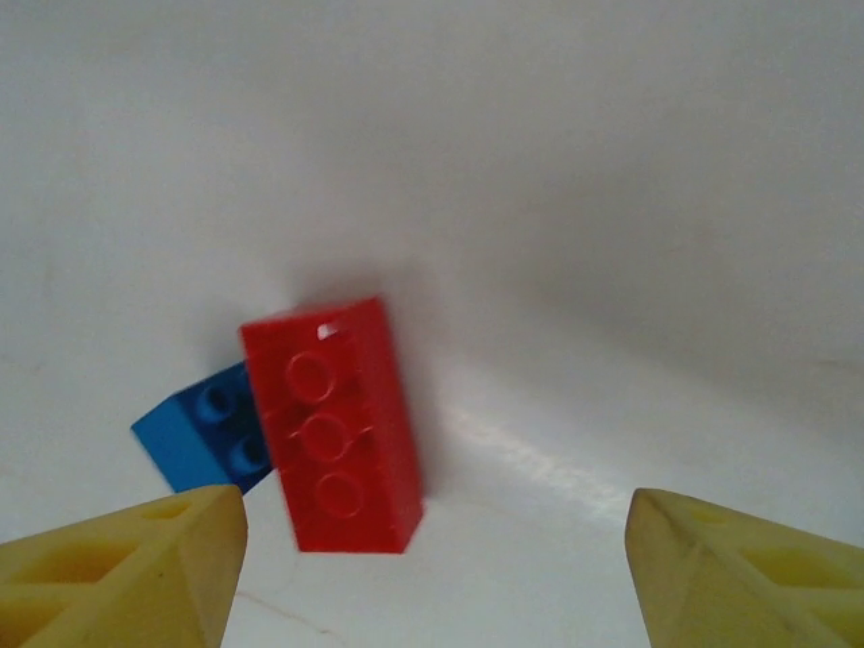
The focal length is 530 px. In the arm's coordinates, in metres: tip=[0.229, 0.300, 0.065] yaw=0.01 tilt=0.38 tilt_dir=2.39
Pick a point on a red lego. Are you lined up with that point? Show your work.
Red lego: pixel (321, 367)
Going straight down, the gripper lands at: (489, 412)
Gap right in the image ≈ -0.037 m
Gap up in the image ≈ 0.015 m
Image right, in the arm's axes = (cos(yaw), sin(yaw)) = (cos(0.01), sin(0.01)) = (1.000, 0.010)
Image up, in the arm's axes = (-sin(yaw), cos(yaw)) = (-0.010, 1.000)
Move = gap right * image right + gap up * image up = -0.037 * (1.000, 0.010) + 0.015 * (-0.010, 1.000) = (-0.037, 0.015) m
Target = tip + move = (0.229, 0.300) + (-0.037, 0.015) = (0.192, 0.315) m
Distance to move = sqrt((-0.037)^2 + 0.015^2) = 0.040 m
Lined up (within 0.02 m)? 0.040 >= 0.02, so no
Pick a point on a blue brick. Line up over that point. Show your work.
Blue brick: pixel (203, 438)
Going straight down, the gripper lands at: (489, 412)
Gap right in the image ≈ -0.067 m
Gap up in the image ≈ -0.003 m
Image right, in the arm's axes = (cos(yaw), sin(yaw)) = (cos(0.01), sin(0.01)) = (1.000, 0.010)
Image up, in the arm's axes = (-sin(yaw), cos(yaw)) = (-0.010, 1.000)
Move = gap right * image right + gap up * image up = -0.067 * (1.000, 0.010) + (-0.003) * (-0.010, 1.000) = (-0.067, -0.004) m
Target = tip + move = (0.229, 0.300) + (-0.067, -0.004) = (0.162, 0.296) m
Distance to move = sqrt((-0.067)^2 + (-0.004)^2) = 0.067 m
Lined up before the move (within 0.02 m)? 0.067 >= 0.02, so no
